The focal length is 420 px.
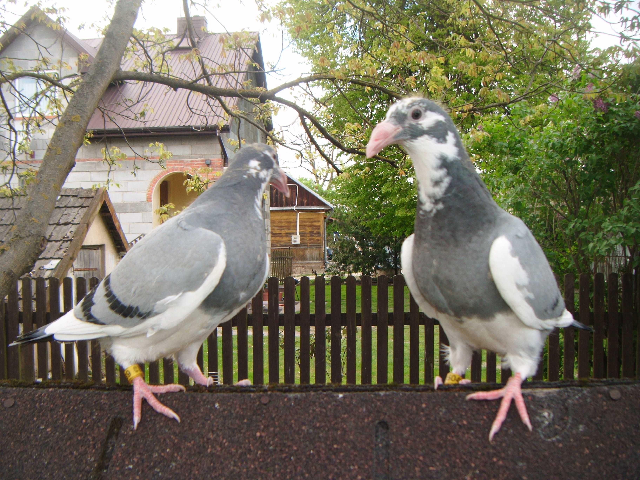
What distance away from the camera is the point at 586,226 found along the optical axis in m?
3.73

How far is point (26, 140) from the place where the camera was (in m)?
3.81

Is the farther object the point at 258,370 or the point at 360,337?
the point at 360,337

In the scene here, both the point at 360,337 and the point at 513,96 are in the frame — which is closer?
the point at 513,96

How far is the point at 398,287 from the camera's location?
411 cm

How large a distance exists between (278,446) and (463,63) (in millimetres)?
3663

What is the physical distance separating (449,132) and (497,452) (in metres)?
1.10

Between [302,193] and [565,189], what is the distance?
21379 millimetres

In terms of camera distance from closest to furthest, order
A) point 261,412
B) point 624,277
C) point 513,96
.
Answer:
point 261,412 → point 624,277 → point 513,96

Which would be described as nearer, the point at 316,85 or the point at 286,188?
the point at 286,188

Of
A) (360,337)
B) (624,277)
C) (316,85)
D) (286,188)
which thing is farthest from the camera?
(360,337)

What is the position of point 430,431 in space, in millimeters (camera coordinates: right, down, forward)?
(349, 605, 1329)

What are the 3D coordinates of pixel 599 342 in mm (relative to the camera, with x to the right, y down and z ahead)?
(2621, 964, 3932)

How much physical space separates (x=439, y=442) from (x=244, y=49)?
16.3 feet

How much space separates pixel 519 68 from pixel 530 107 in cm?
58

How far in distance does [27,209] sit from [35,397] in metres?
1.59

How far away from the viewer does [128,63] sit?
1100cm

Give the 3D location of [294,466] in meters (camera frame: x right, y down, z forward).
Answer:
(-0.08, 0.71, 1.31)

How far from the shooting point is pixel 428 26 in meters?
11.6

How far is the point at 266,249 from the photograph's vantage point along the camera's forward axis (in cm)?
204

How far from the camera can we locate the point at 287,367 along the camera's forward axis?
422 centimetres

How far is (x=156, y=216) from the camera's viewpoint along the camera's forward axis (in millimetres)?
10164

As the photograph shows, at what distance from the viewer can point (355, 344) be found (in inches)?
169
